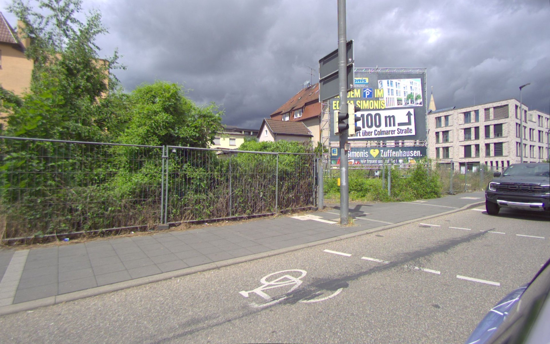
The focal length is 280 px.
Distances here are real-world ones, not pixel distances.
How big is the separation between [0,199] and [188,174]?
367 cm

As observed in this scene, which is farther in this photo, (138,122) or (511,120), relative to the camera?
(511,120)

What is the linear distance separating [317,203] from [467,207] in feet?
19.6

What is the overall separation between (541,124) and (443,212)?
7378cm

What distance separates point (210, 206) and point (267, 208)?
6.24ft

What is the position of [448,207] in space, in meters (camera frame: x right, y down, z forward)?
(6.95, 1.44, 11.15)

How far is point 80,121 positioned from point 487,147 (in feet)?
219

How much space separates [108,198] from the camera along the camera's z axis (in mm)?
6279

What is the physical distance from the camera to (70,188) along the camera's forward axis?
597 cm

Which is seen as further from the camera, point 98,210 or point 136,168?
point 136,168

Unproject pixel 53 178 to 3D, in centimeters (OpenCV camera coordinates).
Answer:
(-474, 20, 619)

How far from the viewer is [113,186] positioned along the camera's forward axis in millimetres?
7481

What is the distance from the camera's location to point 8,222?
207 inches

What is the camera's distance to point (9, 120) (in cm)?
555

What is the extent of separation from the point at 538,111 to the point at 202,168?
79.7 meters

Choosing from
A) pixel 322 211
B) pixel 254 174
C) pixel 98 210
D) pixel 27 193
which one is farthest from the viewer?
pixel 322 211

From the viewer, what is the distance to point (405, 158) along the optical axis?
17.4m

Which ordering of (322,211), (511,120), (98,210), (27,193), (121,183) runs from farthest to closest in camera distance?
(511,120), (322,211), (121,183), (98,210), (27,193)

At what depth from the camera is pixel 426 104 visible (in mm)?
17479

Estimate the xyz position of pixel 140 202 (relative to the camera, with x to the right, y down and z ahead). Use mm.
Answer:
(-3130, 780, 6817)

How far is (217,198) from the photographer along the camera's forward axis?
782cm

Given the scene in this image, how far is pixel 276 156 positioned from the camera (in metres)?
10.2

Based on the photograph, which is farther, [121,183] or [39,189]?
[121,183]
